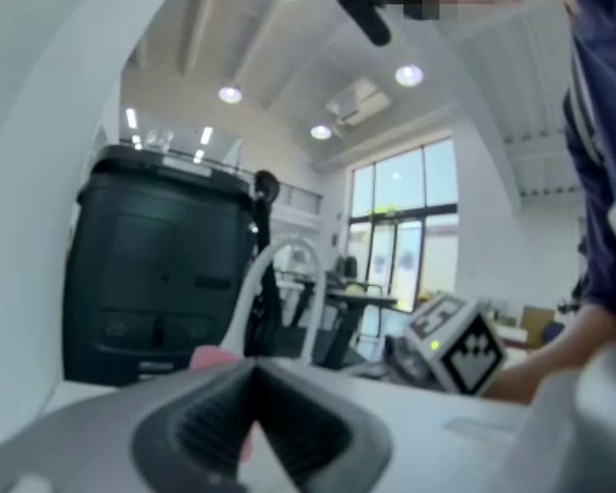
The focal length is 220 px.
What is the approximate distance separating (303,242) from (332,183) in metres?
6.88

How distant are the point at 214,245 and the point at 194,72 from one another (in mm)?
6109

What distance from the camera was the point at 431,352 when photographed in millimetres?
155

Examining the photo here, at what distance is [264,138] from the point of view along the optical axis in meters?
5.67

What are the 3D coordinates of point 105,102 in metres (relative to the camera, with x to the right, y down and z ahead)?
(-0.356, -0.284, 0.247)

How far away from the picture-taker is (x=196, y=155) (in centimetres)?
482.5

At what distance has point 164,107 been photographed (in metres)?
3.90

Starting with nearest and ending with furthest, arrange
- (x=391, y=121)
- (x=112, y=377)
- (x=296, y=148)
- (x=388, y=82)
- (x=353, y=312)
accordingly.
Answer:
(x=112, y=377), (x=353, y=312), (x=388, y=82), (x=391, y=121), (x=296, y=148)

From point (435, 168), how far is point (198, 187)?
18.238 ft

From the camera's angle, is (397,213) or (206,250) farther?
(397,213)

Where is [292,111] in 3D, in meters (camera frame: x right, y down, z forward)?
(-0.285, -3.713, 5.466)

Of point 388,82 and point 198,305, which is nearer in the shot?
point 198,305

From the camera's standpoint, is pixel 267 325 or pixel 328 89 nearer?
pixel 267 325

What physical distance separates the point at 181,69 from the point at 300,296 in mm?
6161

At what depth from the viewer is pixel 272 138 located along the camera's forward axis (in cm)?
580.8

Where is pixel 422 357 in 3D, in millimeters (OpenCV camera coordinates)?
(97, 87, 162)

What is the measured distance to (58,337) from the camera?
0.649ft

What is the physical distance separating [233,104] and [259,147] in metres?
1.36

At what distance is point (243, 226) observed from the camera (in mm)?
666

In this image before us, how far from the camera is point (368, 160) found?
609.7 cm

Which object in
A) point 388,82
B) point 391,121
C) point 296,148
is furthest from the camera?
point 296,148

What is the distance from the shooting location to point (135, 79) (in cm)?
329.3

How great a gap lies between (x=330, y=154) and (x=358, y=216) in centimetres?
200.4
